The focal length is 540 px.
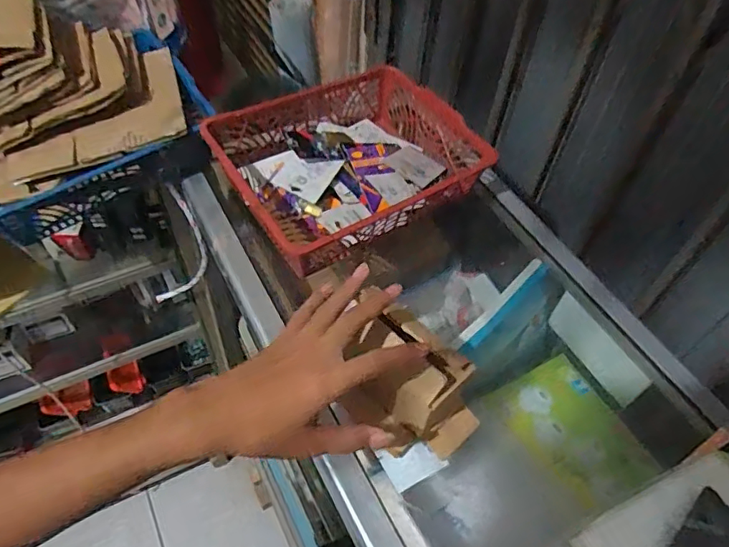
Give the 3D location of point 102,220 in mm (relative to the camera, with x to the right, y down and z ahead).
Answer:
(-419, -85, 853)

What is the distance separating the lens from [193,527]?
1.418m

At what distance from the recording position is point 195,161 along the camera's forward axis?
701 millimetres

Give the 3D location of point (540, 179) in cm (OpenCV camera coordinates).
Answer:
(30.9, -16.5, 94.4)

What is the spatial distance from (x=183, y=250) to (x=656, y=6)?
806 millimetres

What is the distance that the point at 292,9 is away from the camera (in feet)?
3.384

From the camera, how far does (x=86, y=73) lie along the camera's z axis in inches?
23.90

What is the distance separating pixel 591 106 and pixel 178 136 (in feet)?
1.982

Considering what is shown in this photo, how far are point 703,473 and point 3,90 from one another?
0.793 metres

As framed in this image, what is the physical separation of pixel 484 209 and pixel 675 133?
26.6cm

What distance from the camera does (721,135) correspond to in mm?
720

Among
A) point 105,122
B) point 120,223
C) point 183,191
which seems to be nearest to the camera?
point 105,122

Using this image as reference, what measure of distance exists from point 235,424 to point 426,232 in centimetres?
50.9

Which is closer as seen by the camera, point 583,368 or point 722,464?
point 722,464

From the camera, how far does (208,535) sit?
1408 millimetres

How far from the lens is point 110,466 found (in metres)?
0.367

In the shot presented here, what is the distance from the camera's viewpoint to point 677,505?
0.454 metres

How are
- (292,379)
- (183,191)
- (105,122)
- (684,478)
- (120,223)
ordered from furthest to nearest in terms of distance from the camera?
(120,223) > (183,191) > (105,122) > (684,478) > (292,379)

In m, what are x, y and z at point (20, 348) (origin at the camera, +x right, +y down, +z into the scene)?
(-0.647, 0.141, 1.003)

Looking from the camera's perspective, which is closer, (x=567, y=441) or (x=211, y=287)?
(x=567, y=441)

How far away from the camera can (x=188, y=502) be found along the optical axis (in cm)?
144.8

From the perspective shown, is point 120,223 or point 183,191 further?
point 120,223

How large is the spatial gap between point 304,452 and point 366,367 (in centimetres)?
7.7
